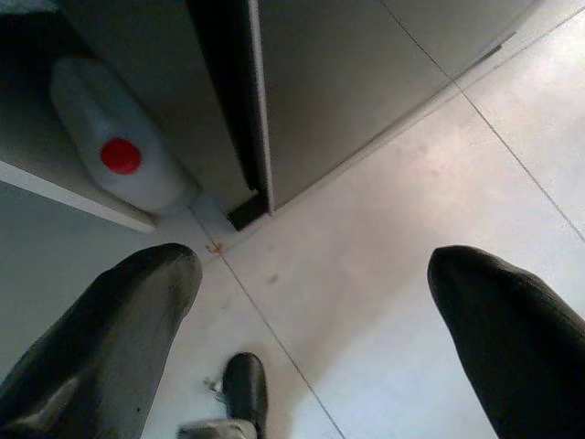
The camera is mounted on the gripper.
- direct distance the surface at (561, 174)–the surface at (168, 325): 900 millimeters
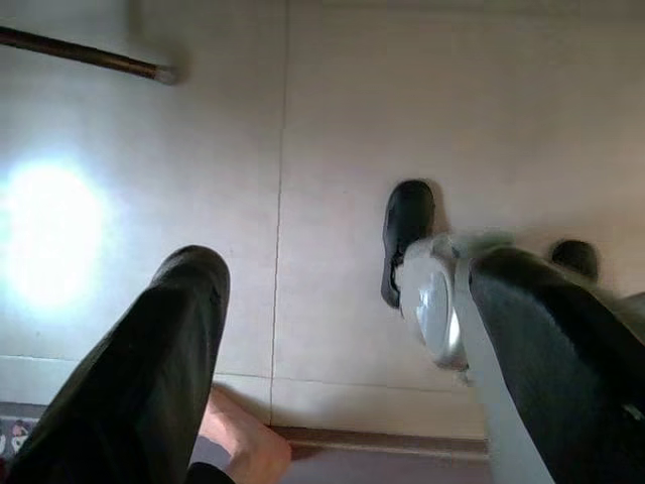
- direct distance the surface at (171, 179)–the surface at (490, 283): 636 millimeters
